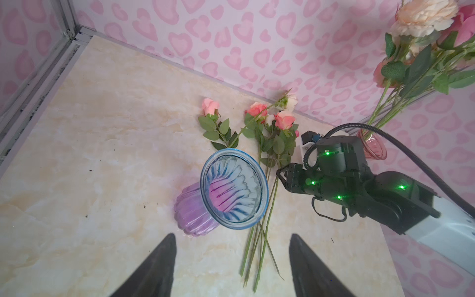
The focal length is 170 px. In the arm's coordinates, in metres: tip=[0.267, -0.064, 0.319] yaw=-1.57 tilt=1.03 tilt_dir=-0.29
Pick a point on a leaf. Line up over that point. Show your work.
Leaf: at (206, 123)
Where the gripper would land: (164, 246)
Error right in the picture ≈ 0.061 m
Error up in the picture ≈ 0.291 m
Picture right, in the arm's axes = (cos(yaw), sin(yaw)) = (cos(-1.57), sin(-1.57)) = (0.001, -1.000)
Picture up, in the arm's axes = (-sin(yaw), cos(yaw)) = (1.000, 0.001)
Move = error right * picture right + error up * picture up = 0.061 * (0.001, -1.000) + 0.291 * (1.000, 0.001) = (0.291, -0.061) m
Target = tip + move = (0.267, -0.064) + (0.291, -0.061) = (0.558, -0.125) m
Length of the move = sqrt(0.291^2 + (-0.061)^2) = 0.297 m
Already lined up (within 0.02 m)? 0.297 >= 0.02, so no
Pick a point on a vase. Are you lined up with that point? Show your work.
Vase: at (226, 199)
Where the gripper would land: (164, 246)
Error right in the picture ≈ 0.058 m
Error up in the picture ≈ 0.056 m
Picture right, in the arm's axes = (cos(yaw), sin(yaw)) = (cos(-1.57), sin(-1.57)) = (0.001, -1.000)
Picture up, in the arm's axes = (-sin(yaw), cos(yaw)) = (1.000, 0.001)
Move = error right * picture right + error up * picture up = 0.058 * (0.001, -1.000) + 0.056 * (1.000, 0.001) = (0.056, -0.058) m
Target = tip + move = (0.267, -0.064) + (0.056, -0.058) = (0.323, -0.122) m
Length of the move = sqrt(0.056^2 + (-0.058)^2) = 0.081 m
Lined up (within 0.02 m)? 0.081 >= 0.02, so no
